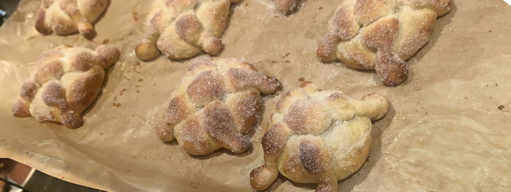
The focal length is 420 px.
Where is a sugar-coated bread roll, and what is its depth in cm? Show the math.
Position in the image: (64, 83)
Edge pixels: (15, 116), (113, 46)
Apparent size = √((113 − 15)² + (116 − 46)²) = 120 px
Real size ≈ 10.5 cm
Distance = focal length × real size / apparent size = 420 × 10.5 / 120 = 36.8 cm
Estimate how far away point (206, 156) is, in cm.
33.5
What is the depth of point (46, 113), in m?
0.362
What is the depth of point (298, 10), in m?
0.368
